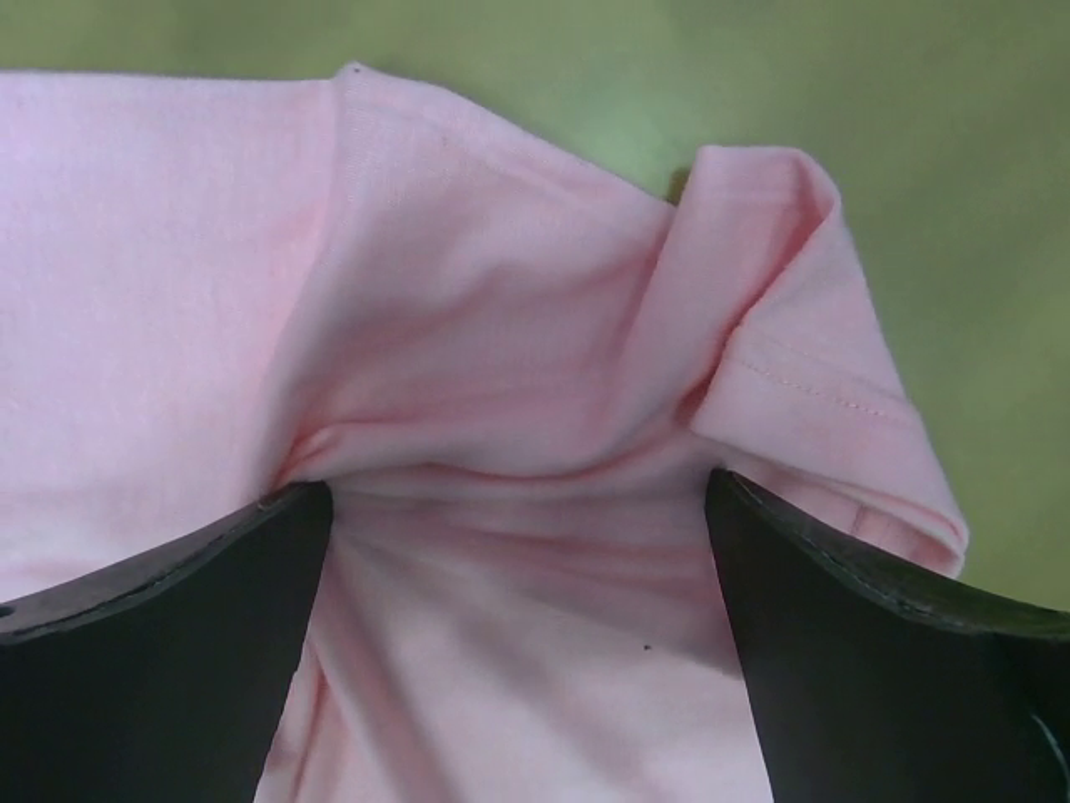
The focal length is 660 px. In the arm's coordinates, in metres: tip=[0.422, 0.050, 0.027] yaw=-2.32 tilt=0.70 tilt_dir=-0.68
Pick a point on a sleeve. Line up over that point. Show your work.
Sleeve: at (821, 402)
Where the gripper would land: (516, 488)
Gap right in the image ≈ 0.067 m
Gap up in the image ≈ 0.021 m
Image right, in the arm's axes = (cos(yaw), sin(yaw)) = (cos(-2.32), sin(-2.32)) = (-0.681, -0.732)
Image up, in the arm's axes = (-sin(yaw), cos(yaw)) = (0.732, -0.681)
Move = gap right · image right + gap up · image up = 0.067 · (-0.681, -0.732) + 0.021 · (0.732, -0.681) = (-0.030, -0.063) m
Target = tip + move = (0.422, 0.050) + (-0.030, -0.063) = (0.392, -0.013) m
Length of the move = √((-0.030)² + (-0.063)²) = 0.070 m
Lined up already (within 0.02 m)? 0.070 ≥ 0.02, so no
